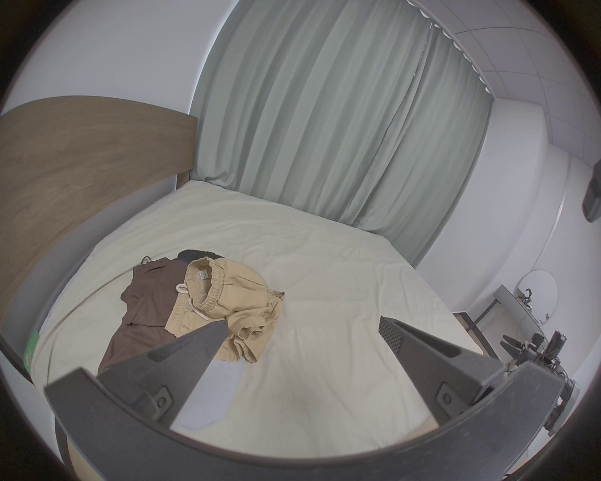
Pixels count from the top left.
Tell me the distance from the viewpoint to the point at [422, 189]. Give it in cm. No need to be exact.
141cm

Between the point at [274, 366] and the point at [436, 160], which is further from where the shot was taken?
the point at [436, 160]

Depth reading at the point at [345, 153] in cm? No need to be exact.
120cm

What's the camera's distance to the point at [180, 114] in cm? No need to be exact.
65cm

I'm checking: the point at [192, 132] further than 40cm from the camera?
yes

